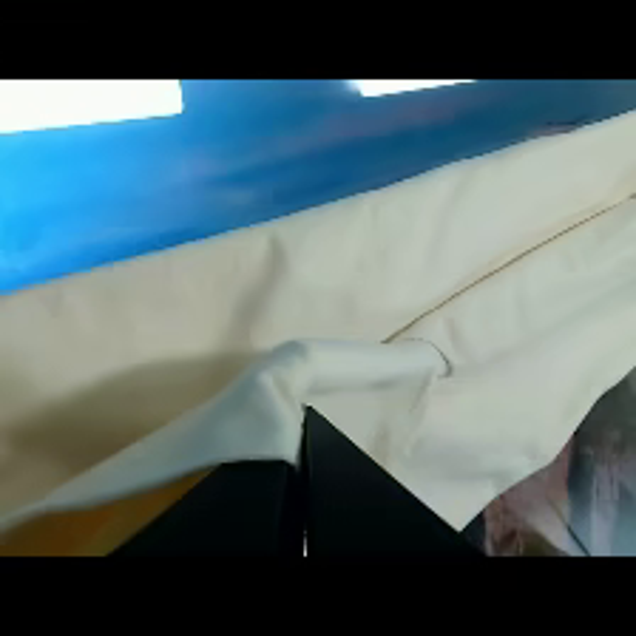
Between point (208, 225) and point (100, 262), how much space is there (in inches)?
1.73

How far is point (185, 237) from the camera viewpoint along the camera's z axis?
24.1 centimetres

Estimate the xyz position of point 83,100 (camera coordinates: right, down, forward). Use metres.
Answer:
(-0.066, -0.071, 0.212)

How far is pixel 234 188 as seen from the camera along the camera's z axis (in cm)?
25.3

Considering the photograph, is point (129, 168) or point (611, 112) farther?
point (611, 112)

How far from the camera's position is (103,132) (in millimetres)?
217

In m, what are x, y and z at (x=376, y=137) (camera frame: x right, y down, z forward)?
(0.036, -0.085, 0.304)

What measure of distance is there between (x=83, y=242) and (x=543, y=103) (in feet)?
0.986

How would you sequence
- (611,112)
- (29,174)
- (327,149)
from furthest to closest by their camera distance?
1. (611,112)
2. (327,149)
3. (29,174)

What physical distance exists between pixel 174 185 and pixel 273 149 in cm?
4.8

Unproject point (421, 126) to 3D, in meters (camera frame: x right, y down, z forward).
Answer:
(0.060, -0.097, 0.324)

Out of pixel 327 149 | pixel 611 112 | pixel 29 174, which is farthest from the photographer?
pixel 611 112

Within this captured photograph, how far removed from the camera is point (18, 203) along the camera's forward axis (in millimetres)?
202

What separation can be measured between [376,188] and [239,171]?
0.253 feet

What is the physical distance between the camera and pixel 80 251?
0.215m

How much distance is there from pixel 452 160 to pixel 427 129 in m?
0.024

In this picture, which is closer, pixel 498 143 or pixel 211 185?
pixel 211 185

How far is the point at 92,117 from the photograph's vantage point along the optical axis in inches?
8.45

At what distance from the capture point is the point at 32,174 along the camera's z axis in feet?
0.670

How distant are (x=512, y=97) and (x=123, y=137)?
24.4 cm

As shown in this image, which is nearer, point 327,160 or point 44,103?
point 44,103

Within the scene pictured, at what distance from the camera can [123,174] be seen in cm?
22.3

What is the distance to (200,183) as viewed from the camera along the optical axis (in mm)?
243
